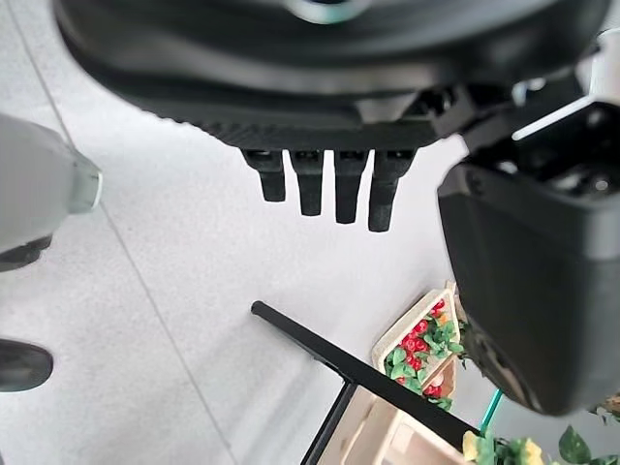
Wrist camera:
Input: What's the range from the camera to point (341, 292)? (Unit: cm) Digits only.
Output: 89.5
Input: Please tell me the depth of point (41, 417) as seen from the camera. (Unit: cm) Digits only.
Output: 42.6
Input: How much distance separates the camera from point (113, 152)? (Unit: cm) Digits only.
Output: 44.6
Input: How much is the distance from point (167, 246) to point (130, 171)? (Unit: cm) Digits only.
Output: 13.3
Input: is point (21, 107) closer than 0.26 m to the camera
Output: No
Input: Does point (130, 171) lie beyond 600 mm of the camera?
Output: No
